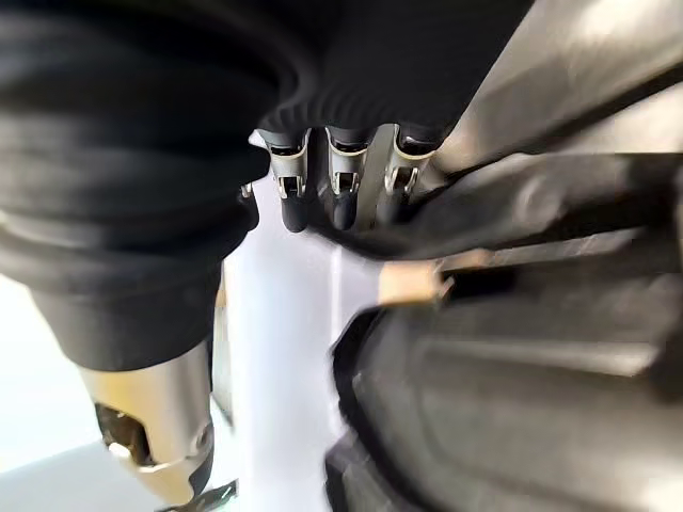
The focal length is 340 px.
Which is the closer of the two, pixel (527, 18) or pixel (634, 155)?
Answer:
Pixel (634, 155).
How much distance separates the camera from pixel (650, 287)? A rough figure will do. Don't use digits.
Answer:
Nine centimetres.
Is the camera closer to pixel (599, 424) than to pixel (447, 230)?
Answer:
Yes.
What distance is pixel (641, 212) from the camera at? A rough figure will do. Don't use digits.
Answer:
Nine centimetres.
